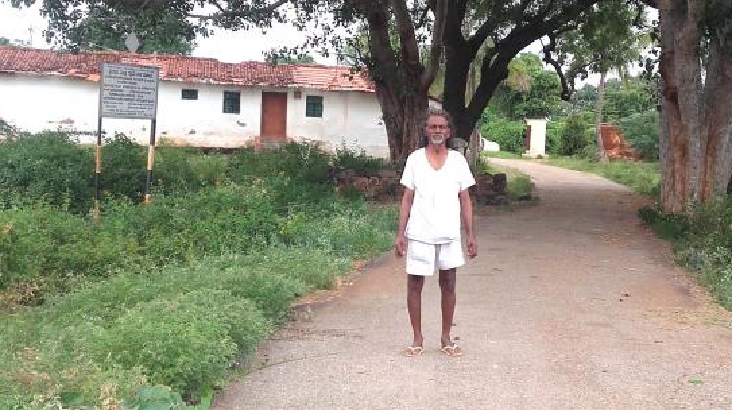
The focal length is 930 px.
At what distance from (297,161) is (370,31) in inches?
116

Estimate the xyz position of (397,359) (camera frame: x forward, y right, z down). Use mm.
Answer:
(6391, 215, 1066)

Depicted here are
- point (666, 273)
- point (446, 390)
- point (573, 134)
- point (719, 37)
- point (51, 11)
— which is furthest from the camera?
point (573, 134)

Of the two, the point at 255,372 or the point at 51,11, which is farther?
the point at 51,11

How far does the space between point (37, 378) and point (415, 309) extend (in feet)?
9.19

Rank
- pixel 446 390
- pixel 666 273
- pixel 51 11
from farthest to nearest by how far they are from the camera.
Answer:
1. pixel 51 11
2. pixel 666 273
3. pixel 446 390

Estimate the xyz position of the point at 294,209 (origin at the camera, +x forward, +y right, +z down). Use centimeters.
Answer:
(1346, -103, 7)

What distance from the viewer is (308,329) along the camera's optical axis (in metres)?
7.33

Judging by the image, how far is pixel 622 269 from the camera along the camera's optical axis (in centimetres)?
1093

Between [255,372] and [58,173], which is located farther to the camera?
[58,173]

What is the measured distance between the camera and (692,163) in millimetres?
14452

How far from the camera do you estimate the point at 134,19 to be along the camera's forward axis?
51.8 ft

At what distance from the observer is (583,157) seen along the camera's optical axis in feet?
143

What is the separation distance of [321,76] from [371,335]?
89.7 ft

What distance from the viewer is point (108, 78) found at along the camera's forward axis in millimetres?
12173

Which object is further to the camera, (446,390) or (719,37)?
(719,37)

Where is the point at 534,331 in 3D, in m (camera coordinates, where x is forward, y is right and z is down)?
(7.40, 1.35, 1.01)

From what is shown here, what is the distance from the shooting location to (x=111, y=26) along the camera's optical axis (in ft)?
52.2

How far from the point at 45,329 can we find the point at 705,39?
11.6m

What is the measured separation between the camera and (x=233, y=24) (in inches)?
687

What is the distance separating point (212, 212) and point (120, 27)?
609 cm

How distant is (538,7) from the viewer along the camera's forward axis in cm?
2107

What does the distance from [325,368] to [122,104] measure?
23.9 feet
